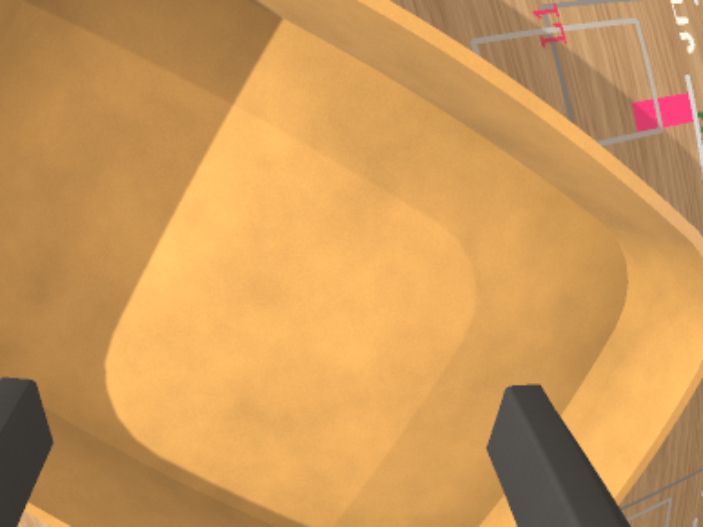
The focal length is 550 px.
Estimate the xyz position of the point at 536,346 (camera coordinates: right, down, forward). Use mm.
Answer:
(85, 37, 238)

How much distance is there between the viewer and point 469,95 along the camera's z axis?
176mm

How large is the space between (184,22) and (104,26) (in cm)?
3.4

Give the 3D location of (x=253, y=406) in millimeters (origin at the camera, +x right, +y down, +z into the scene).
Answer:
(-41, 61, 225)

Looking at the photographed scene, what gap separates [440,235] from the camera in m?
0.223

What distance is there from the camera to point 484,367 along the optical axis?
0.236 m

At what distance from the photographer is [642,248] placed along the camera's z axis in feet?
0.712

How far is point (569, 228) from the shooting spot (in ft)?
0.757

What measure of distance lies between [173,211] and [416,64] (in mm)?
109

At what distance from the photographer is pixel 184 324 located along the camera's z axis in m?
0.215

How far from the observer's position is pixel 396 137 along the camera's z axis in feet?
0.702

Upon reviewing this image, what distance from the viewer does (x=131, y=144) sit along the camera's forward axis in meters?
0.200

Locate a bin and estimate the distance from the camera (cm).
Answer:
[246, 258], 21.4 cm
